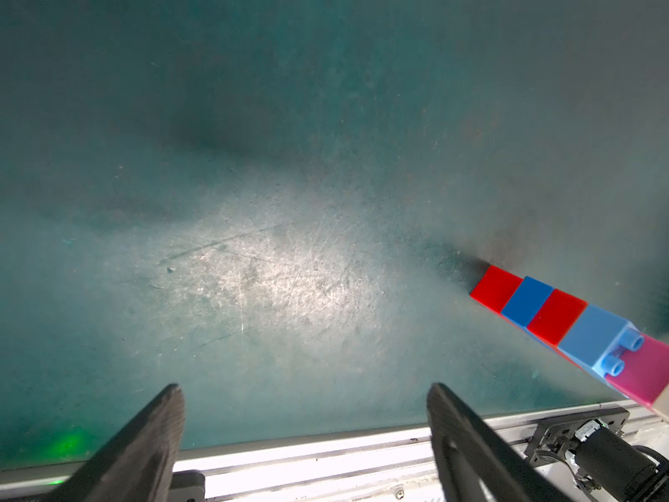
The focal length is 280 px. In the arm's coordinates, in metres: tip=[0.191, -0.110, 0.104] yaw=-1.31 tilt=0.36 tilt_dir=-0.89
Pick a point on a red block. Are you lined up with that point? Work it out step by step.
Red block: at (498, 285)
Spot straight below the gripper: (258, 284)
Error right in the picture ≈ 0.188 m
Error up in the picture ≈ -0.022 m
Picture right, in the arm's axes = (cos(yaw), sin(yaw)) = (cos(-1.31), sin(-1.31)) = (0.258, -0.966)
Picture up, in the arm's axes = (-sin(yaw), cos(yaw)) = (0.966, 0.258)
Move = error right × picture right + error up × picture up = 0.188 × (0.258, -0.966) + (-0.022) × (0.966, 0.258) = (0.027, -0.187) m
Target = tip + move = (0.191, -0.110) + (0.027, -0.187) = (0.218, -0.297) m
Distance to move = √(0.027² + (-0.187)²) = 0.189 m
Lined up (within 0.02 m)? 0.189 ≥ 0.02, so no
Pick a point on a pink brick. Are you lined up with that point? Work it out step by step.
Pink brick: at (641, 367)
Spot straight below the gripper: (258, 284)
Error right in the picture ≈ 0.187 m
Error up in the picture ≈ -0.029 m
Picture right, in the arm's axes = (cos(yaw), sin(yaw)) = (cos(-1.31), sin(-1.31)) = (0.258, -0.966)
Picture up, in the arm's axes = (-sin(yaw), cos(yaw)) = (0.966, 0.258)
Move = error right × picture right + error up × picture up = 0.187 × (0.258, -0.966) + (-0.029) × (0.966, 0.258) = (0.020, -0.188) m
Target = tip + move = (0.191, -0.110) + (0.020, -0.188) = (0.211, -0.298) m
Distance to move = √(0.020² + (-0.188)²) = 0.189 m
Lined up (within 0.02 m)? 0.189 ≥ 0.02, so no
